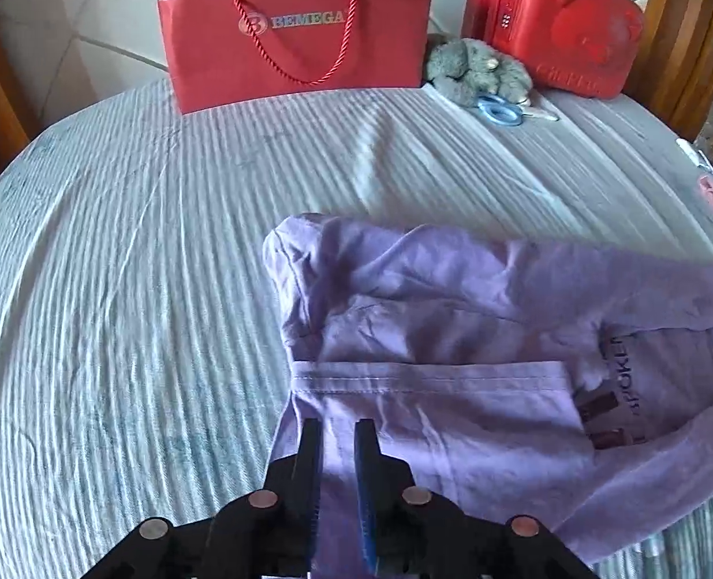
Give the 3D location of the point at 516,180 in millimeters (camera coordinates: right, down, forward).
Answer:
(142, -101, 285)

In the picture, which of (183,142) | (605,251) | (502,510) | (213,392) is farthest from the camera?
(183,142)

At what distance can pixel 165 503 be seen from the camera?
0.444 feet

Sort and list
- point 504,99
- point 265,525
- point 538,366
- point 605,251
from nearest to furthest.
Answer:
point 265,525, point 538,366, point 605,251, point 504,99

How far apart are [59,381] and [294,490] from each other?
0.199m

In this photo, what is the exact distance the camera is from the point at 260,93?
0.342 m

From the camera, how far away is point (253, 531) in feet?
0.188

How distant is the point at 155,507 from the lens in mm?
133

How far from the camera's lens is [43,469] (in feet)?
0.432

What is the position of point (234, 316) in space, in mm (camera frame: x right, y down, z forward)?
(-70, 15, 196)

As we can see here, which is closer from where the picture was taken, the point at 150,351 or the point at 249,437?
the point at 249,437

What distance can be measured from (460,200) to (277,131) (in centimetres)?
17.6

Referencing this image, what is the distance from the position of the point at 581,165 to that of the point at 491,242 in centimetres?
22.6

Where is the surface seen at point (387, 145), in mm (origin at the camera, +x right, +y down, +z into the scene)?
(28, -128, 297)

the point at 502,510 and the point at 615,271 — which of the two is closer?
the point at 502,510

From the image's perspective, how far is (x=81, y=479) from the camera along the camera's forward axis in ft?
0.439

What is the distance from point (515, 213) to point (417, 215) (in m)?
0.084

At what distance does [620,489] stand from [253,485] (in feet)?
0.629

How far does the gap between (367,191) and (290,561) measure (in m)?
0.241

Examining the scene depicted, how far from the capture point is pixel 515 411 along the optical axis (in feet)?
0.469

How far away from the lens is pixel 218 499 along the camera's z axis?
5.51 inches

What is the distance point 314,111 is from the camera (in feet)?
1.079
